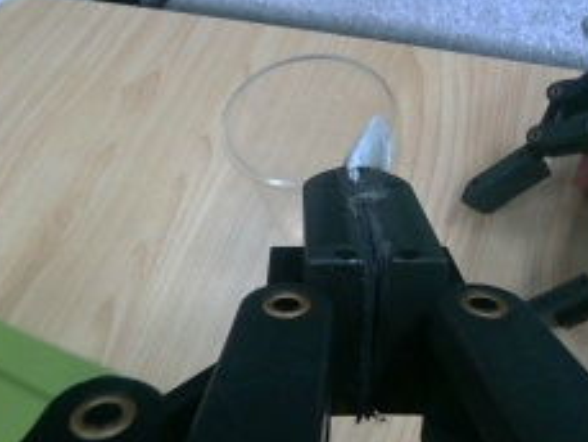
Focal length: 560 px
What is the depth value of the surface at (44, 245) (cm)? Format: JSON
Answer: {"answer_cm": 33.0}
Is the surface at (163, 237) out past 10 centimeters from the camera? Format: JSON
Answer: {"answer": true}
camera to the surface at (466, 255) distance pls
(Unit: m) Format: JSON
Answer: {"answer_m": 0.283}
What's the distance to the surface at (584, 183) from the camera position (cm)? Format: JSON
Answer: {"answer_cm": 26.7}
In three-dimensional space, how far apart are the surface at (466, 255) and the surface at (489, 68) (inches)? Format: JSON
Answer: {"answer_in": 5.3}
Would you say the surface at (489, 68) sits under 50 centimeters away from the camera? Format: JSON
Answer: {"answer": true}
